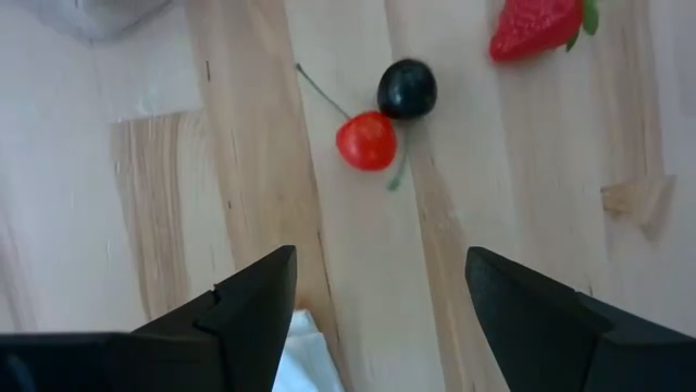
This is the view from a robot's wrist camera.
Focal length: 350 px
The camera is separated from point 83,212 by 6.1 in.
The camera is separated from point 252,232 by 6.3 in.
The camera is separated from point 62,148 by 6.0 in.
